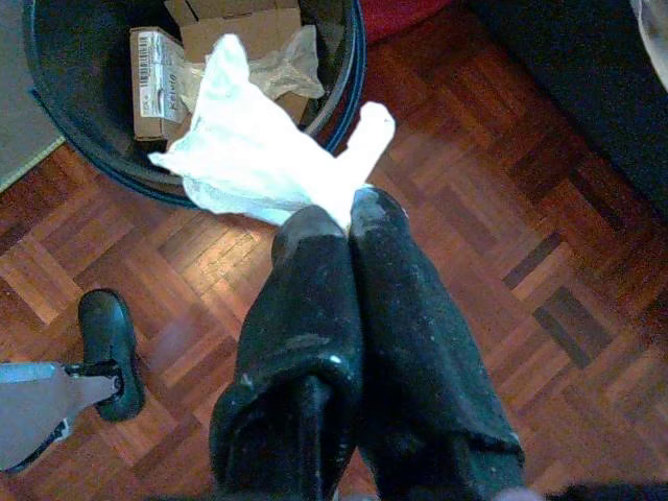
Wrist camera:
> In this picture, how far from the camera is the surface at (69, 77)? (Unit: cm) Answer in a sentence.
It's 39.9 cm away.
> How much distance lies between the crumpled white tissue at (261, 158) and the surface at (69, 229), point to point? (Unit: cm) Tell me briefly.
Estimated: 67.1 cm.
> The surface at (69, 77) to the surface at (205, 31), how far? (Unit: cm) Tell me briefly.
Roughly 17.6 cm in a straight line.
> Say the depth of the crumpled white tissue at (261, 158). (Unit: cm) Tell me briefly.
Roughly 9.0 cm from the viewpoint.
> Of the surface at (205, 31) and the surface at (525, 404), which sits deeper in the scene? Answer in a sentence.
The surface at (525, 404) is deeper.
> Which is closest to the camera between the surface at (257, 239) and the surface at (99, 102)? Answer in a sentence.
The surface at (99, 102) is in front.
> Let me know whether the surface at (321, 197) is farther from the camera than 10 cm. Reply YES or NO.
NO.
